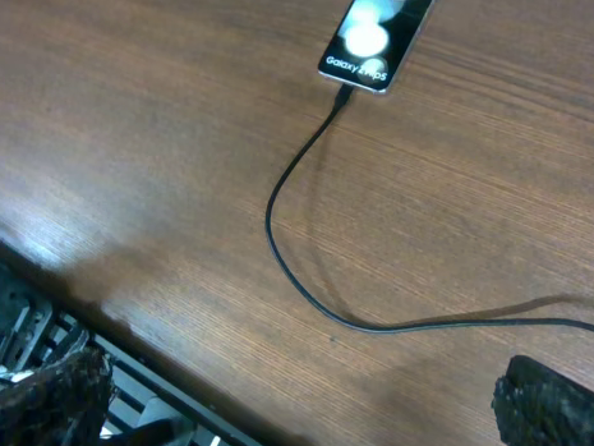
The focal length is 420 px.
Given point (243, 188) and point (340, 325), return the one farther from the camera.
point (243, 188)
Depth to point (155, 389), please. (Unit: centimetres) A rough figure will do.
approx. 35 centimetres
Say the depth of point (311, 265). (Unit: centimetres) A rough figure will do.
approx. 35 centimetres
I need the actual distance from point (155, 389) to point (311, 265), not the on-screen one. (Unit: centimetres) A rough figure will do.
approx. 17 centimetres
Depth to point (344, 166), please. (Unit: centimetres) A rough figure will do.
approx. 36 centimetres
